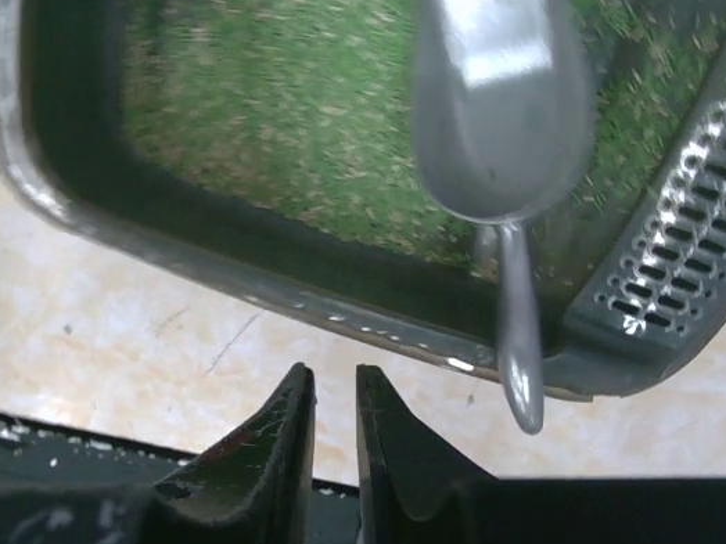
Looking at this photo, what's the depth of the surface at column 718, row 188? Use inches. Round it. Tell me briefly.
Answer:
The surface at column 718, row 188 has a depth from the camera of 10 in.
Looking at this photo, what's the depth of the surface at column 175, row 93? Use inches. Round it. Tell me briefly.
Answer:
The surface at column 175, row 93 has a depth from the camera of 13 in.
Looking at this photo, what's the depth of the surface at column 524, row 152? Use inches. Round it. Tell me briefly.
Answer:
The surface at column 524, row 152 has a depth from the camera of 12 in.
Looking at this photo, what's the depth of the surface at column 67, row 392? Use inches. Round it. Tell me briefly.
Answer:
The surface at column 67, row 392 has a depth from the camera of 15 in.
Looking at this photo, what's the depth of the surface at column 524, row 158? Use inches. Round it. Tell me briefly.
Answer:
The surface at column 524, row 158 has a depth from the camera of 12 in.
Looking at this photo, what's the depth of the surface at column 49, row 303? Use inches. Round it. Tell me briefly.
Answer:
The surface at column 49, row 303 has a depth from the camera of 15 in.
